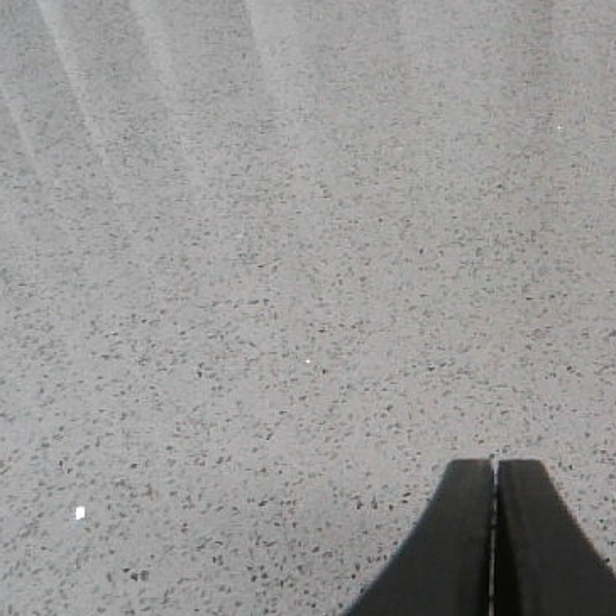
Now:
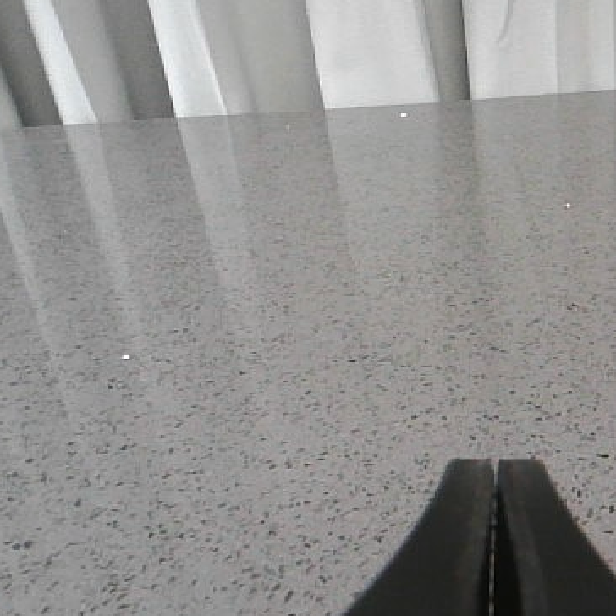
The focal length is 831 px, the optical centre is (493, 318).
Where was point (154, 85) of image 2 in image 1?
out of view
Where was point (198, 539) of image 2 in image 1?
[291, 580]
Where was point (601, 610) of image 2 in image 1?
on the gripper
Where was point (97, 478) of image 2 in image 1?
[193, 489]
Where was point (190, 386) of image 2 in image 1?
[271, 378]
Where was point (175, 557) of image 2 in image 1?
[271, 599]
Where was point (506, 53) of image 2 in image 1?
out of view
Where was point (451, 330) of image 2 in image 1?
[523, 331]
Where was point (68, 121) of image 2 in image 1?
out of view
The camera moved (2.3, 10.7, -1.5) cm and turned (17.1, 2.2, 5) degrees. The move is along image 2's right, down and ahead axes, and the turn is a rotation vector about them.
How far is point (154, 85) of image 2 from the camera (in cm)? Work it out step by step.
Match in image 1: out of view, so can't triangulate
Depth by eye ≈ 75.7 cm
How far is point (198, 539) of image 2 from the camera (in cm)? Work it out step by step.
Match in image 1: (291, 580)
Lens distortion: small
With the camera's turn undone = (291, 580) rotated by (-17.1, -2.2, -5) degrees = (261, 919)
Shift in y = 919 − 539 = 380 px
Pixels from centre = 919 − 318 = 601 px
Depth = (focal length × move down − pixels from centre × move ahead) ÷ shift = (831 × 10.7 − 601 × (-1.5)) ÷ 380 = (8891.7 − (-901.5)) ÷ 380 = 9793.2 ÷ 380 = 25.8 cm
